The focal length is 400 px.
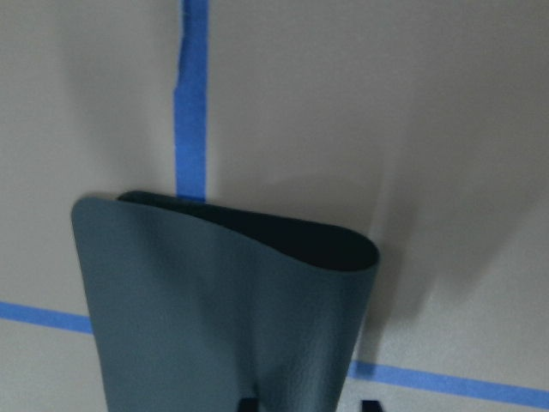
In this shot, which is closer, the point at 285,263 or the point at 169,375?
the point at 285,263

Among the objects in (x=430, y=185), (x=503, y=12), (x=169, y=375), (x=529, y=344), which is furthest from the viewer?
(x=169, y=375)

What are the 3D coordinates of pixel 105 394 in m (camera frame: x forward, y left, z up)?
(0.184, 0.079, -0.089)

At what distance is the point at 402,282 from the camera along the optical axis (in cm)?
13.8

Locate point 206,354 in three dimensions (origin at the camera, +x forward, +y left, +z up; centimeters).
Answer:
(15.3, 2.6, -5.8)

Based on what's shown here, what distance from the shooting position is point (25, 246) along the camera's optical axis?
15.3cm

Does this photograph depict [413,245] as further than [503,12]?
Yes

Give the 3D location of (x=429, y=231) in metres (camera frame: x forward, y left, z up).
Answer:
(0.127, -0.050, -0.009)

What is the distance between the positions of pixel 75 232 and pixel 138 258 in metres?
0.025

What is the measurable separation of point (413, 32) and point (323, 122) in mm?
32

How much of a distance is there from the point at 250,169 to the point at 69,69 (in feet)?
0.199

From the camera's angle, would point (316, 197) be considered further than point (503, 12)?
Yes

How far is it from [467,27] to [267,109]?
0.056 metres

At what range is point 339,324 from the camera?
0.122 metres

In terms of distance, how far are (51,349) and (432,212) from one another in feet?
0.572

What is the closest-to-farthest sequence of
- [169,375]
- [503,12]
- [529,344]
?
[503,12]
[529,344]
[169,375]

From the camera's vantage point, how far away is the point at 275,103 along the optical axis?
11.4 cm

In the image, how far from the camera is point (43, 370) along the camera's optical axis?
0.620 ft

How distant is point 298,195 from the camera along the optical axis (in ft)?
0.418

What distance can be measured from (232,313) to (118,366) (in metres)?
0.069

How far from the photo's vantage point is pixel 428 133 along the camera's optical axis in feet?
0.370

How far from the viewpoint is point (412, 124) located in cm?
11.2

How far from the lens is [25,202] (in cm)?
14.3
